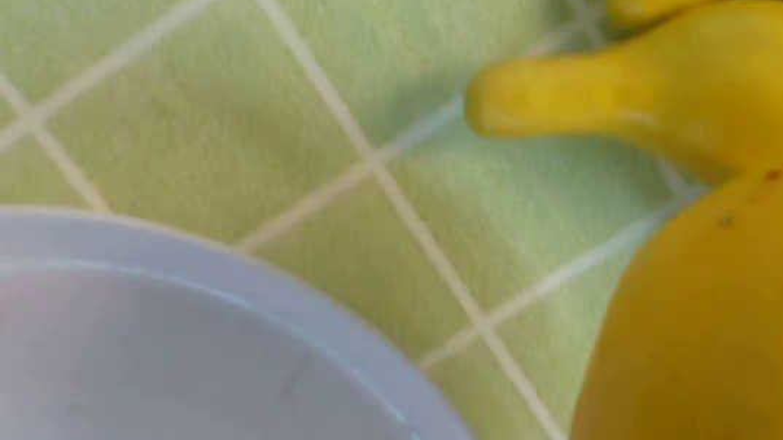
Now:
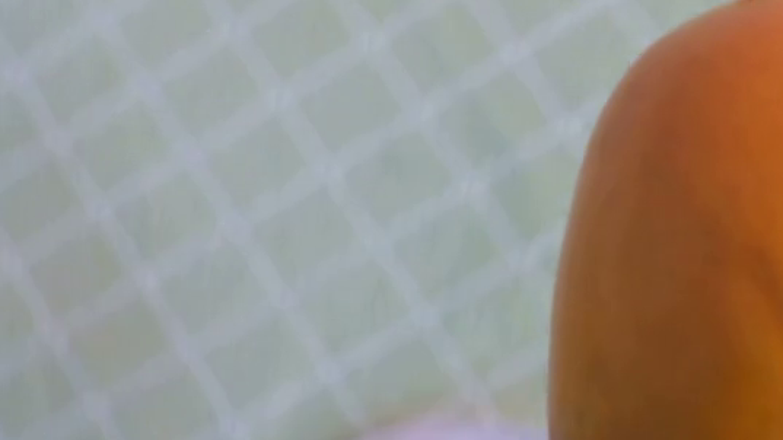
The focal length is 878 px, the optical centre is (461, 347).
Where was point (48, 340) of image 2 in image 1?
out of view
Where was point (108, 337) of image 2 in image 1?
out of view
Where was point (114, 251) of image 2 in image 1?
out of view
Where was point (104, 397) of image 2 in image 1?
out of view
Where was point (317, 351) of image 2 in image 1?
out of view
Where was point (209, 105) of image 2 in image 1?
out of view
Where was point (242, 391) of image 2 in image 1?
out of view
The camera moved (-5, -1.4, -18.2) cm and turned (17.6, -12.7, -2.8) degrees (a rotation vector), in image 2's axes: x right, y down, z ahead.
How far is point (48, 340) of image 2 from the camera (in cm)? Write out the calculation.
In image 1: out of view, so can't triangulate
Estimated depth ≈ 39.2 cm
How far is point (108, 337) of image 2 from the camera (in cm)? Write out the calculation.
In image 1: out of view, so can't triangulate
Estimated depth ≈ 38.8 cm
